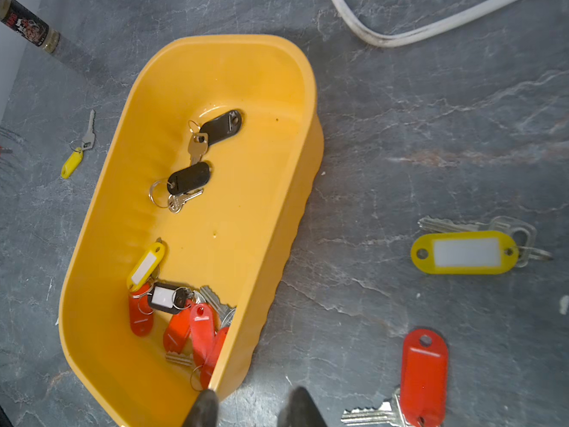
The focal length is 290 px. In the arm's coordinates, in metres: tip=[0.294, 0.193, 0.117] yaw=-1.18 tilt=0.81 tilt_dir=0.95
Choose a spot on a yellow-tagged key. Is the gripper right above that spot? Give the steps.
Yellow-tagged key: pixel (482, 252)
Spot straight below the gripper: (336, 346)
Offset right in the image: about 0.082 m
Offset up in the image: about 0.053 m
Image right, in the arm's axes = (cos(yaw), sin(yaw)) = (cos(-1.18), sin(-1.18)) = (0.381, -0.925)
Image up, in the arm's axes = (-sin(yaw), cos(yaw)) = (0.925, 0.381)
Move = offset right * image right + offset up * image up = 0.082 * (0.381, -0.925) + 0.053 * (0.925, 0.381) = (0.080, -0.056) m
Target = tip + move = (0.294, 0.193) + (0.080, -0.056) = (0.374, 0.137) m
Length of the move = sqrt(0.080^2 + (-0.056)^2) = 0.098 m
Lined up (within 0.02 m)? 0.098 >= 0.02, so no
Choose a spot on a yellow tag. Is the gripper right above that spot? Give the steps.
Yellow tag: pixel (77, 156)
Spot straight below the gripper: (336, 346)
Offset right in the image: about -0.325 m
Offset up in the image: about 0.193 m
Image right, in the arm's axes = (cos(yaw), sin(yaw)) = (cos(-1.18), sin(-1.18)) = (0.381, -0.925)
Image up, in the arm's axes = (-sin(yaw), cos(yaw)) = (0.925, 0.381)
Move = offset right * image right + offset up * image up = -0.325 * (0.381, -0.925) + 0.193 * (0.925, 0.381) = (0.055, 0.374) m
Target = tip + move = (0.294, 0.193) + (0.055, 0.374) = (0.349, 0.567) m
Length of the move = sqrt(0.055^2 + 0.374^2) = 0.378 m
Lined up (within 0.02 m)? 0.378 >= 0.02, so no
